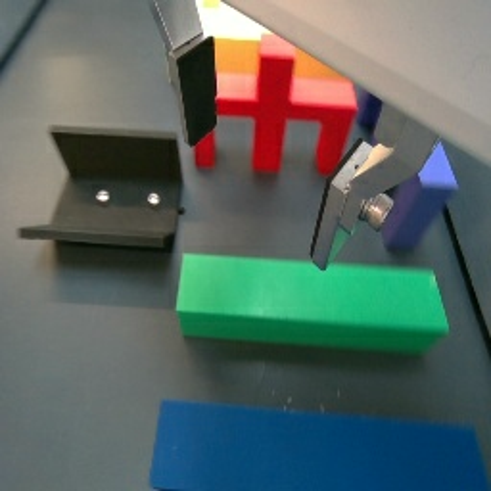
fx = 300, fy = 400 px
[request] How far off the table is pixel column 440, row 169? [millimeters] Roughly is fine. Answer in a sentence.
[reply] It's 67 millimetres up.
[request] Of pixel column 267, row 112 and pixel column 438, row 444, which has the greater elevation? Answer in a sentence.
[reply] It's pixel column 267, row 112.
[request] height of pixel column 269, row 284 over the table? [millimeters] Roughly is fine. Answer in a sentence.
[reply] It's 36 millimetres up.
